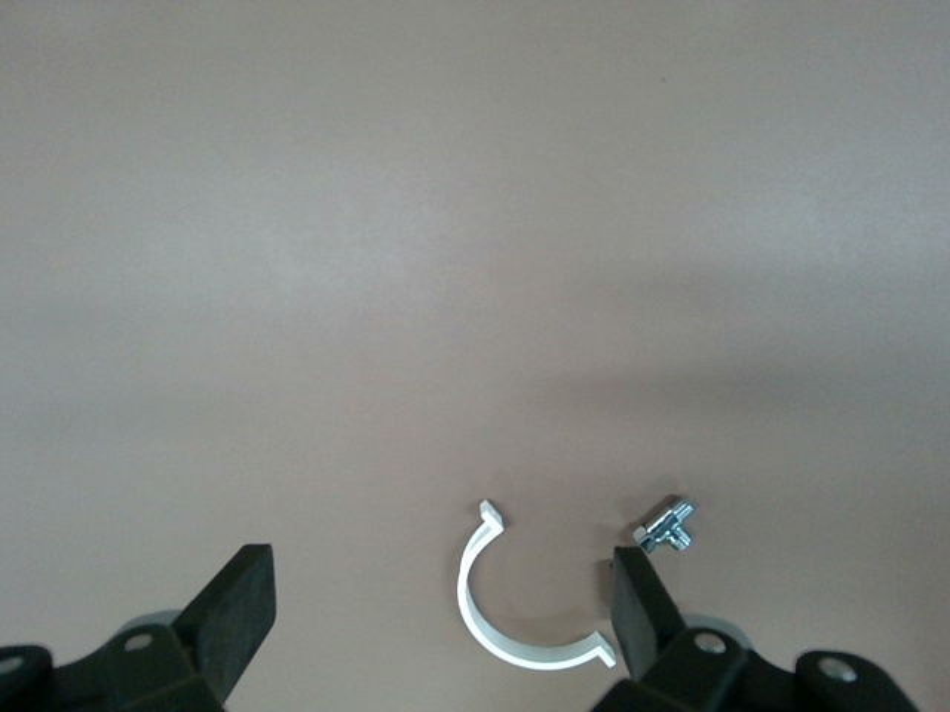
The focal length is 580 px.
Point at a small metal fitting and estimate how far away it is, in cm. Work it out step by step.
Location: (661, 527)
Opposite edges: (652, 511), (687, 547)
Span in pixels = √((687 - 652)² + (547 - 511)²) = 50 px
Actual span ≈ 4.4 cm
Depth = focal length × actual span / span in pixels = 580 × 4.4 / 50 = 51.0 cm
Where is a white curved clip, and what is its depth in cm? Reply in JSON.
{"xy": [575, 653], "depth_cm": 55.6}
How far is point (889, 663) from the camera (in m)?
0.554
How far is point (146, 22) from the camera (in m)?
0.497
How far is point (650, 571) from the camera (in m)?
0.144
